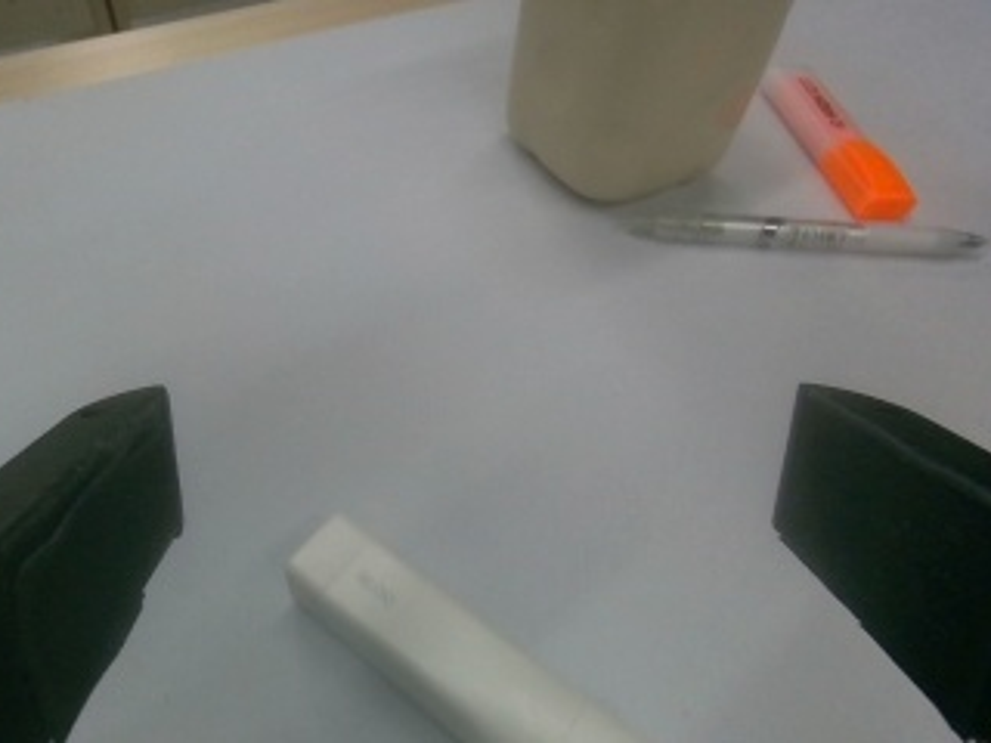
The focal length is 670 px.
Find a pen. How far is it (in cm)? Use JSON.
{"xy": [809, 236], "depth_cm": 27.0}
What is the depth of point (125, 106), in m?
0.320
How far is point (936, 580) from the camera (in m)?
0.068
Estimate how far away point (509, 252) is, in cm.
26.4
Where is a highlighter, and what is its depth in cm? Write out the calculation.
Pixel: (865, 178)
Opposite edges: (815, 160), (855, 131)
Span in pixels = √((855 - 815)² + (160 - 131)²) = 49 px
Real span ≈ 2.3 cm
Distance from the camera = focal length × real span / span in pixels = 670 × 2.3 / 49 = 31.4 cm
